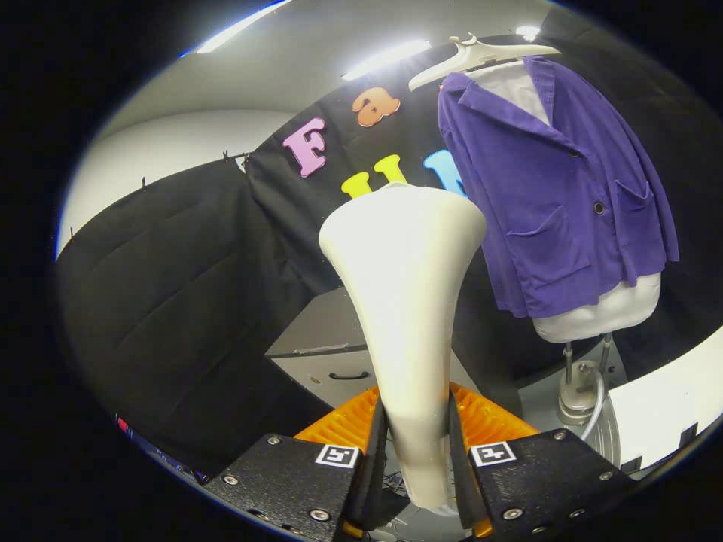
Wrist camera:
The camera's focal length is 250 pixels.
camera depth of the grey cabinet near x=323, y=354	46.0 centimeters
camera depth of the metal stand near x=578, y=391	57.1 centimeters
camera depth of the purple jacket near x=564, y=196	30.5 centimeters
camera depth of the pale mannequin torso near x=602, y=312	32.1 centimeters
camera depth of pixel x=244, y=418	84.3 centimeters
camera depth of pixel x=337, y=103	95.2 centimeters
